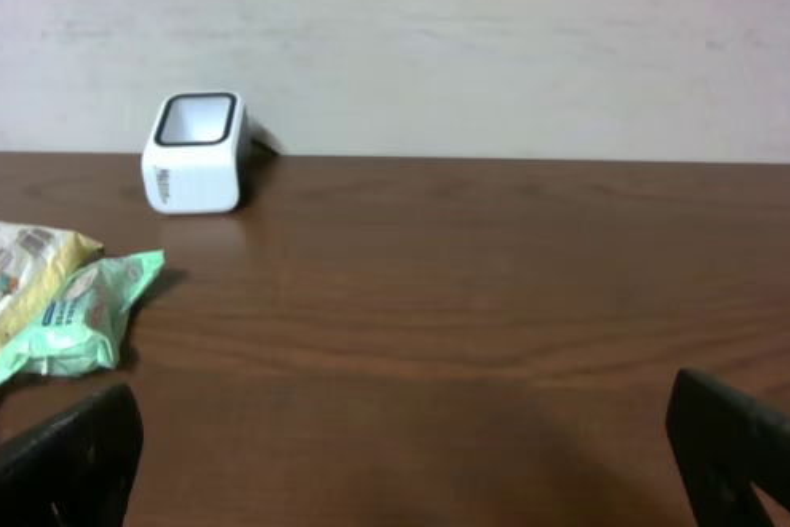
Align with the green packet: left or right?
Left.
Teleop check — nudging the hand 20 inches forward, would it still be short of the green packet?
No.
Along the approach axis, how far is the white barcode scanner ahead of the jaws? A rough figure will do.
16 inches.
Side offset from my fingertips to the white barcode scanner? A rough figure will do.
7 inches to the left.
